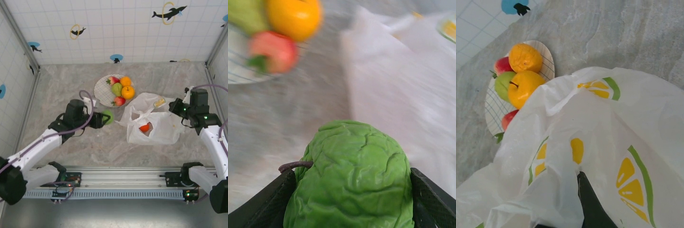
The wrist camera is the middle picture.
Depth of the short brown stem located at column 294, row 165 from the viewer?
(A) 95 millimeters
(B) 28 millimeters
(C) 16 millimeters
(D) 52 millimeters

A

At what distance from the camera does pixel column 353, row 185 appear?
(A) 13 millimeters
(B) 76 millimeters
(C) 24 millimeters
(D) 42 millimeters

B

the camera and pixel column 356, row 184 more than 30 millimeters apart?
(A) No
(B) Yes

B

Tell me the distance from the viewpoint to pixel column 414, row 32.
(A) 542 millimeters
(B) 262 millimeters
(C) 126 millimeters

B

What is the depth value of pixel column 231, row 176?
(A) 207 millimeters
(B) 330 millimeters

A

What's the length of the vector from pixel column 231, row 176 to the short brown stem located at column 294, row 165?
(A) 155 millimeters
(B) 288 millimeters

A

Distance from camera: which is greater, pixel column 315, row 31 or pixel column 358, row 148?
(A) pixel column 358, row 148
(B) pixel column 315, row 31

B

